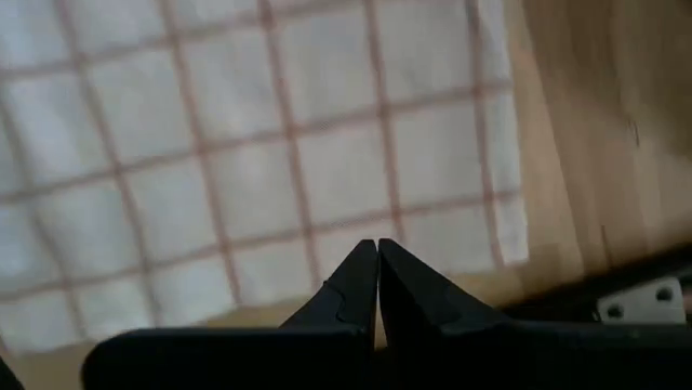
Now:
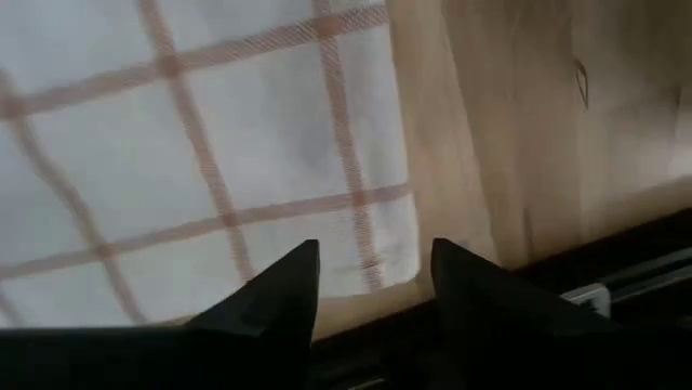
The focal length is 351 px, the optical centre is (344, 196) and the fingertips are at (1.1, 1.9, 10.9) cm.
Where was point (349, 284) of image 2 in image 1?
[478, 263]
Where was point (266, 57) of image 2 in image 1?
[440, 107]
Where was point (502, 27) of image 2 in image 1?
[579, 92]
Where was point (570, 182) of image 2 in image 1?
[633, 202]
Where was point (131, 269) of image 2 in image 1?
[322, 246]
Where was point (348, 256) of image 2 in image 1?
[480, 239]
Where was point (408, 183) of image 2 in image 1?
[521, 190]
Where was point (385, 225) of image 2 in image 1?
[505, 217]
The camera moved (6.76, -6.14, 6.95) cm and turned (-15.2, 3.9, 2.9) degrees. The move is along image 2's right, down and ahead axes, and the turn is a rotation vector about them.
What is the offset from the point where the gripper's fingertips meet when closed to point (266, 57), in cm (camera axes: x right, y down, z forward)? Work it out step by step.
Same point in image 1: (440, 107)
Lens distortion: small
With the camera's turn undone = (440, 107) rotated by (15.2, -3.9, -2.9) degrees = (416, -4)
Shift in x = 416 - 266 = 150 px
Pixels from centre = 416 - 344 = 72 px
Depth = (focal length · move right - pixels from centre · move ahead) / shift = (351 · 6.76 - 72 · 6.95) / 150 = (2372.76 - 500.4) / 150 = 1872.36 / 150 = 12.5 cm
Right of the camera = (x - centre x) · depth / focal length = (266 - 344) · 12.5 / 351 = -2.8 cm
Down from the camera = (y - centre y) · depth / focal length = (57 - 196) · 12.5 / 351 = -5.0 cm
Offset = (right, down, depth) - fingertips = (-2.8, -5.0, 12.5) - (1.1, 1.9, 10.9) = (-3.9, -6.9, 1.6) cm
Between the fingers? no
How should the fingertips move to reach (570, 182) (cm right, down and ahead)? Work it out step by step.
Same point in image 1: (633, 202)
Lens distortion: small
With the camera's turn undone = (633, 202) rotated by (15.2, -3.9, -2.9) degrees = (602, 95)
Shift in y = 95 - 182 = -87 px
Pixels from centre = 95 - 196 = -101 px
Depth = (focal length · move down - pixels from centre · move ahead) / shift = (351 · (-6.14) - (-101) · 6.95) / (-87) = (-2155.14 - (-701.95)) / (-87) = -1453.19 / (-87) = 16.7 cm
Right of the camera = (x - centre x) · depth / focal length = (570 - 344) · 16.7 / 351 = 10.8 cm
Down from the camera = (y - centre y) · depth / focal length = (182 - 196) · 16.7 / 351 = -0.7 cm
Offset = (right, down, depth) - fingertips = (10.8, -0.7, 16.7) - (1.1, 1.9, 10.9) = (9.7, -2.6, 5.8) cm
Between the fingers? no
